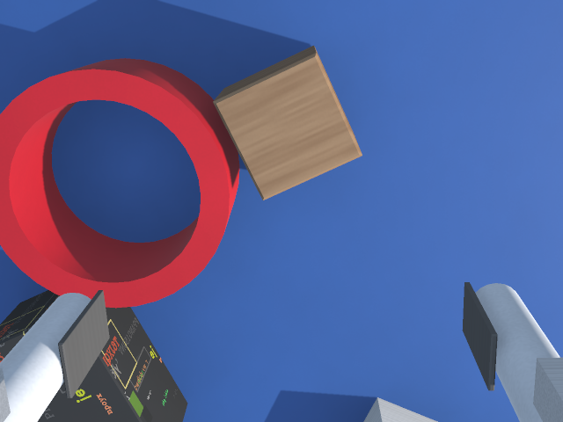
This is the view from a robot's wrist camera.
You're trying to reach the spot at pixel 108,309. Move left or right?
left
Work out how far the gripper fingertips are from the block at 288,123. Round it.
12 cm
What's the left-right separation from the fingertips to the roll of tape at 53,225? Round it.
11 cm left
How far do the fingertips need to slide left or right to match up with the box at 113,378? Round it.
8 cm left
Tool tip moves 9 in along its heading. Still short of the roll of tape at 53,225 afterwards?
no
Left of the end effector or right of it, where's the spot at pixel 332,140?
right
